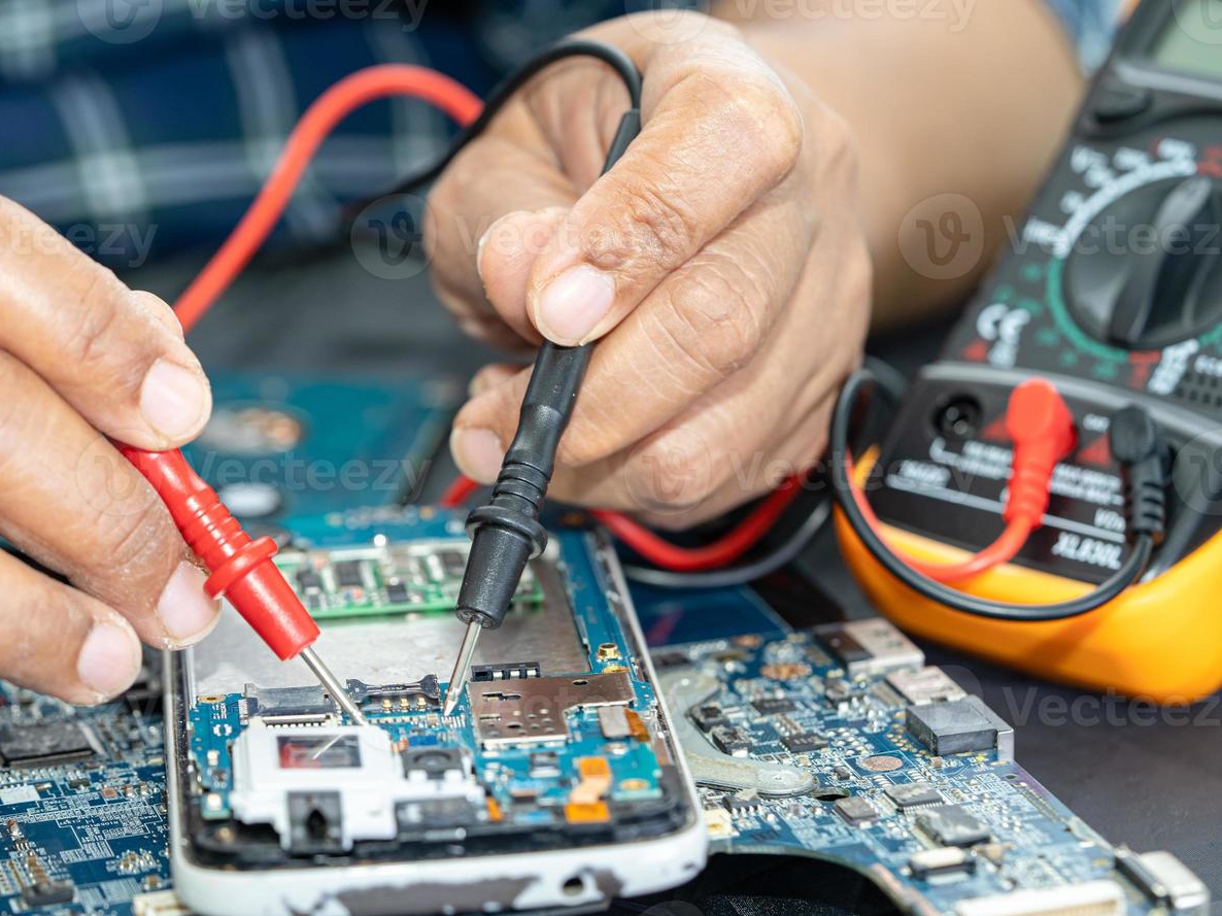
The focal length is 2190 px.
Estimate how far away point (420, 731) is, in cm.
30.6
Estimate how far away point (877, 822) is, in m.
0.302
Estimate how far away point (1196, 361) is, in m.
0.362
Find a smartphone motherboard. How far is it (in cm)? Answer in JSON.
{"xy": [425, 771], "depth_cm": 28.9}
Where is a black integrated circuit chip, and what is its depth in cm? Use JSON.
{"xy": [42, 745], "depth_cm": 32.6}
